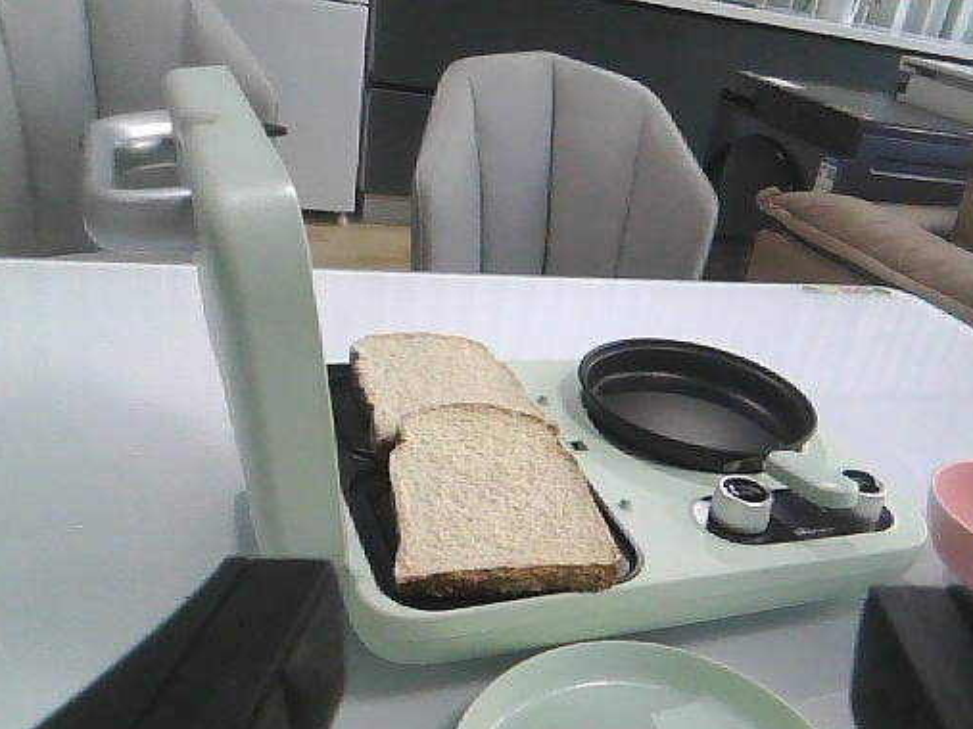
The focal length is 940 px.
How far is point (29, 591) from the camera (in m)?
0.468
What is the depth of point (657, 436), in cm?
57.3
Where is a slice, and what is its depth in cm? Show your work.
Position in the image: (499, 517)
Edges: (395, 505), (589, 494)
Span in pixels = √((589 − 395)² + (505 − 494)²) = 194 px
Real span ≈ 10.1 cm
Distance = focal length × real span ÷ span in pixels = 940 × 10.1 ÷ 194 = 48.9 cm
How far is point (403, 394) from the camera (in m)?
0.564
